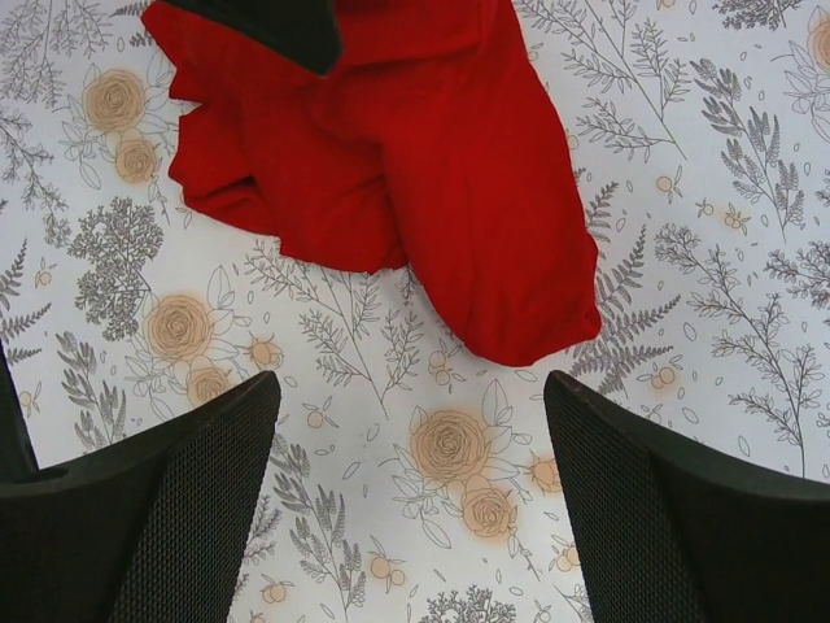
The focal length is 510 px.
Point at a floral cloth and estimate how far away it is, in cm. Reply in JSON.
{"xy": [413, 505], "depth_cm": 28.2}
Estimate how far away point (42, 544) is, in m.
0.056
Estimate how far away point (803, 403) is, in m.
0.269
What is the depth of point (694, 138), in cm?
28.2
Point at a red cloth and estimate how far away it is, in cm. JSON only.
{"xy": [424, 152], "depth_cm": 21.6}
